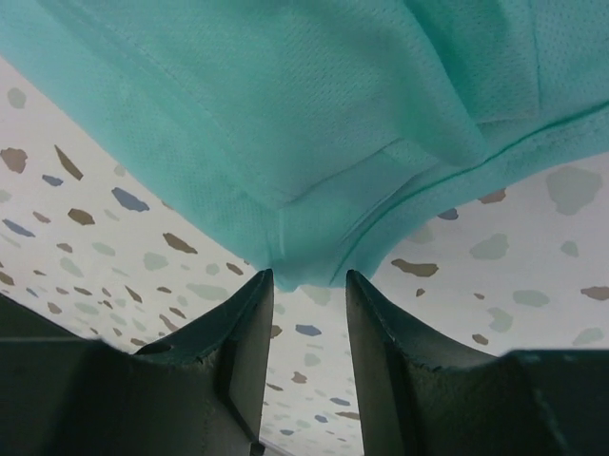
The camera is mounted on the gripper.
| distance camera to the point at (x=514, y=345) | 18 centimeters |
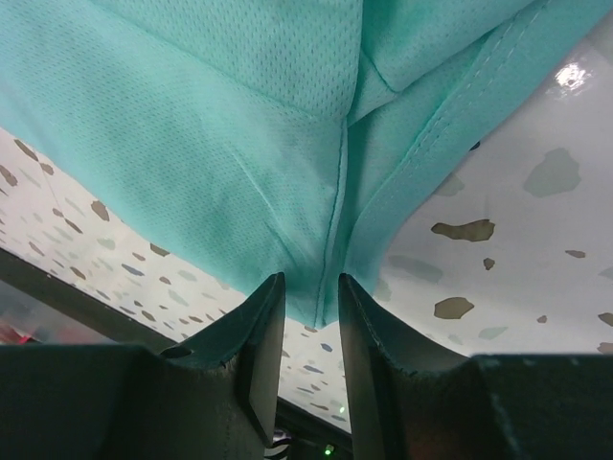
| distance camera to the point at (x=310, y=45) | 8 centimeters |
